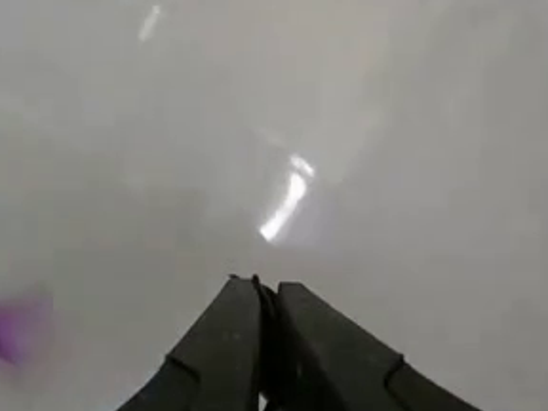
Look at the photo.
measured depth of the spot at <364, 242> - 20.8 centimeters
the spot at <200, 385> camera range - 6.8 centimeters
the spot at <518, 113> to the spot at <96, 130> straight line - 14.3 centimeters
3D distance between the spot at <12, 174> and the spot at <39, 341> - 5.3 centimeters
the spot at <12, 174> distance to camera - 18.7 centimeters
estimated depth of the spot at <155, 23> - 19.6 centimeters
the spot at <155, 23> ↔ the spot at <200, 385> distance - 15.3 centimeters
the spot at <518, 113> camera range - 21.9 centimeters
